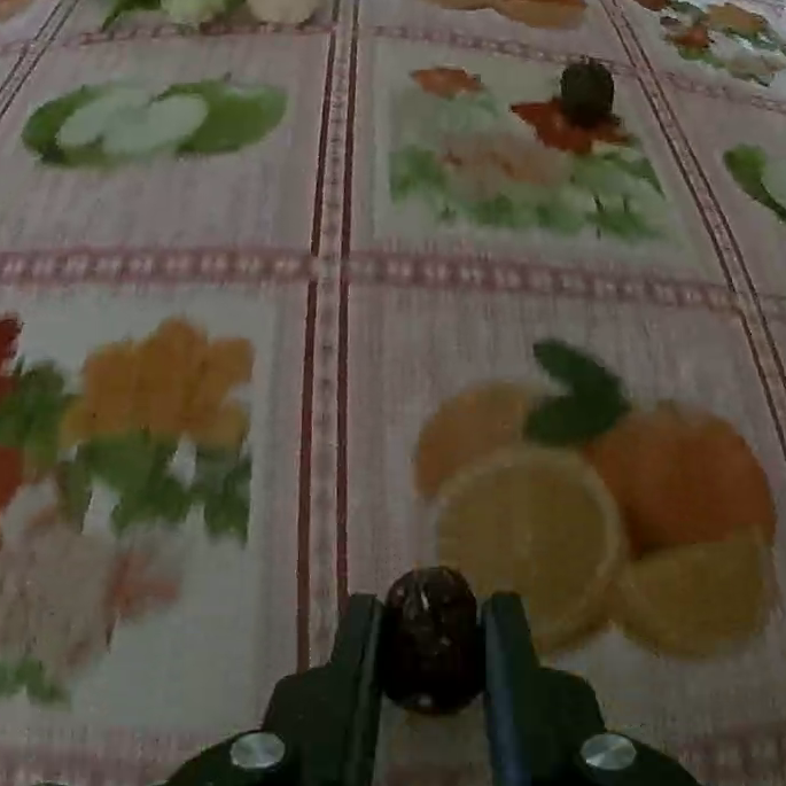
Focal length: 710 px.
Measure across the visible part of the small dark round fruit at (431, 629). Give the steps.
Physical size ≈ 2.4 cm
Edges: (431, 567), (431, 715)
Size in the image = 715 - 567 = 148 px
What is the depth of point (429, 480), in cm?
14.9
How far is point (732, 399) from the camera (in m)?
0.173
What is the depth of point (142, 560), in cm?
13.0
